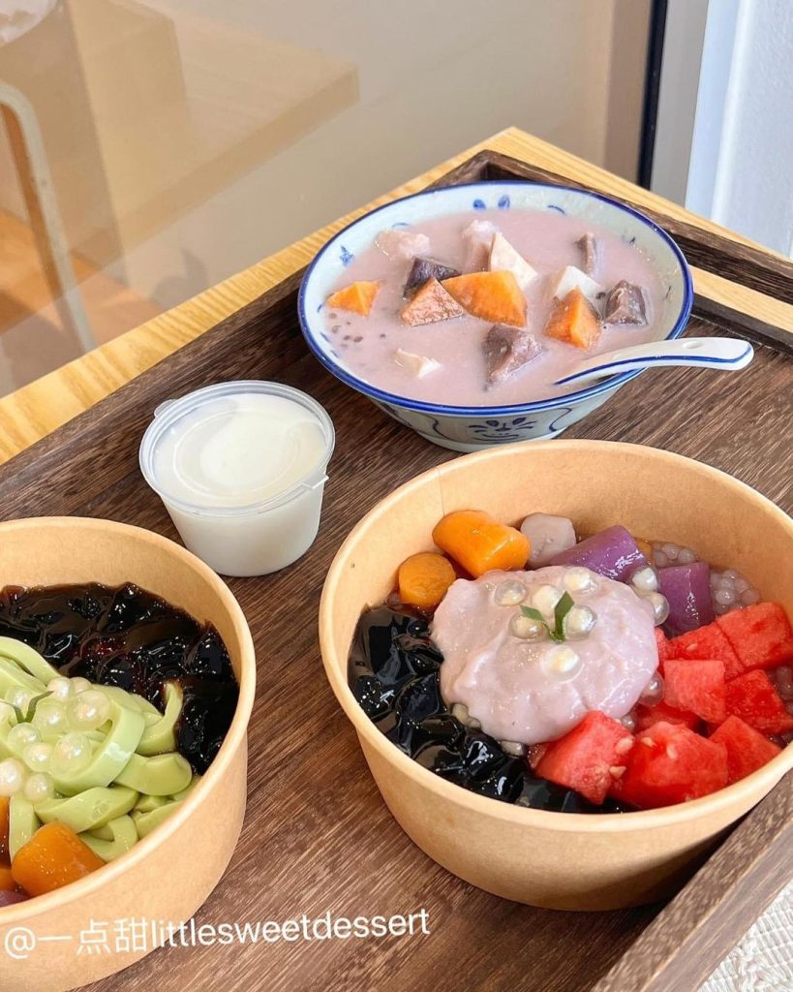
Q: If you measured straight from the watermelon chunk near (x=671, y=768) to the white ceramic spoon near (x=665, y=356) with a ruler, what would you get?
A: Roughly 15.9 cm
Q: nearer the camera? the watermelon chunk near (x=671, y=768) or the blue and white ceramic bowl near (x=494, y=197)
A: The watermelon chunk
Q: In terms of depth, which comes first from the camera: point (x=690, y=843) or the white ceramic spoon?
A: Point (x=690, y=843)
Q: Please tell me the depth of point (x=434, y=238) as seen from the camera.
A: Roughly 69.8 cm
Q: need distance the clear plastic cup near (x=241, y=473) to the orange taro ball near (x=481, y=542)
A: Roughly 9.6 cm
